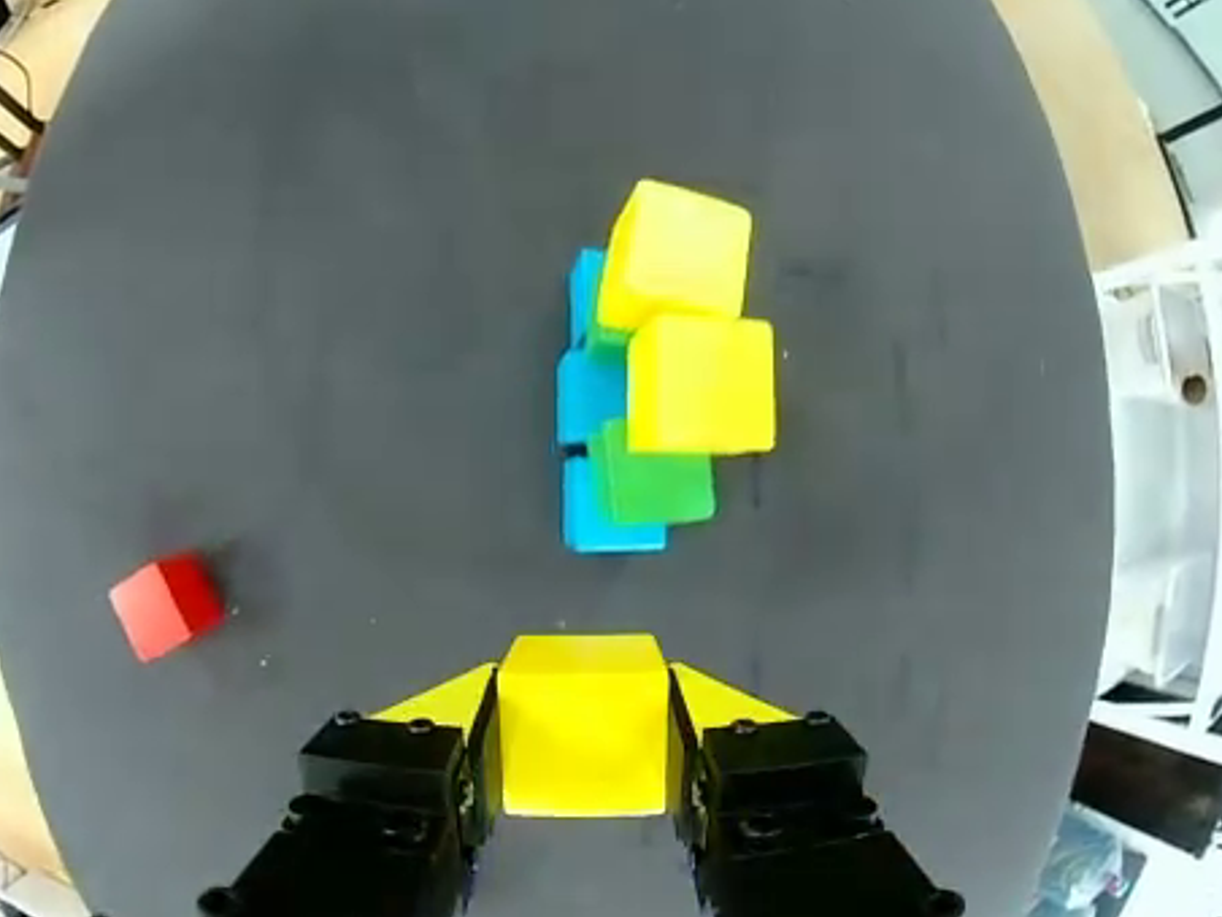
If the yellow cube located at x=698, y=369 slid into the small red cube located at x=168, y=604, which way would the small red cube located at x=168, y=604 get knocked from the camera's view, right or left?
left
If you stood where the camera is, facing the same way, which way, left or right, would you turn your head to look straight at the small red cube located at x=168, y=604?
left
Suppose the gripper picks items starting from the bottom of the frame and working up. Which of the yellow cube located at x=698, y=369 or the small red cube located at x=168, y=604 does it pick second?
the yellow cube
